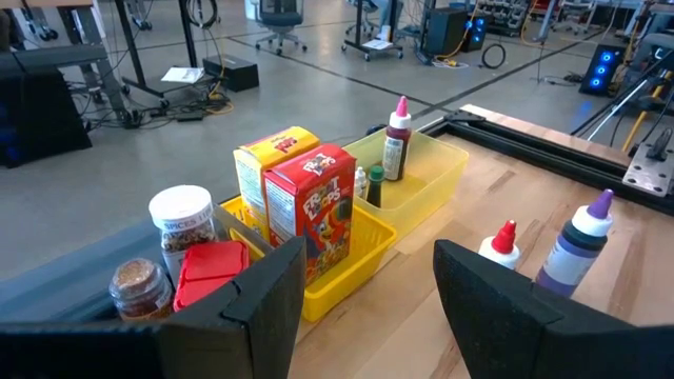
The direct distance between the surface at (473, 205) and the surface at (286, 112) works out to 2.53 m.
The surface at (286, 112) is at a depth of 2.81 m.
In this image, the depth of the surface at (250, 232) is roughly 0.28 m.
Between the surface at (254, 23) and the surface at (127, 157), the distance is 3.98 m.
The segment joining the surface at (250, 232) and the surface at (372, 247) has a length of 0.13 m.
The distance between the camera and the surface at (254, 23) comes out to 5.31 m.
From where the picture was taken, the surface at (372, 247) is about 0.34 m away.
The surface at (473, 205) sits 0.46 m from the camera.
